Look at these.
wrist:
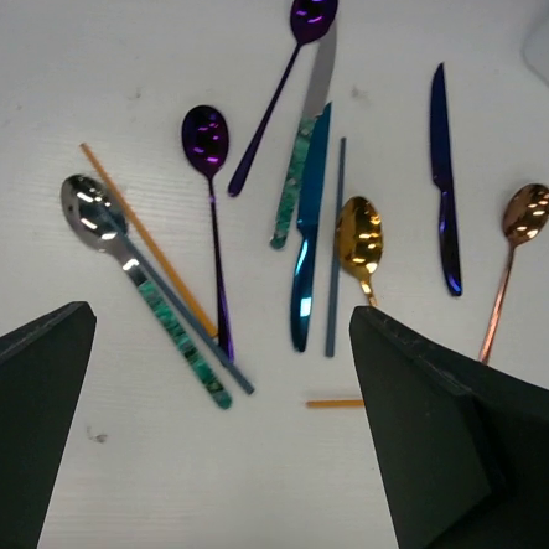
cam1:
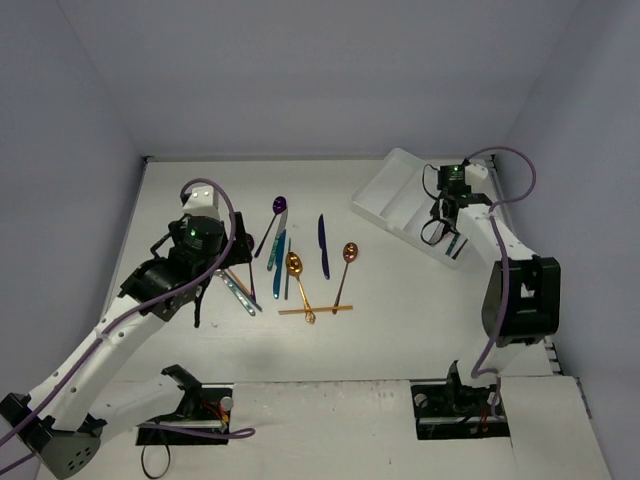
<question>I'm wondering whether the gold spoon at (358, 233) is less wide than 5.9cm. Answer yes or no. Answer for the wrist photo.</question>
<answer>Yes</answer>
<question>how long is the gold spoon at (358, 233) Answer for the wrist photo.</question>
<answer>About 7.2cm</answer>
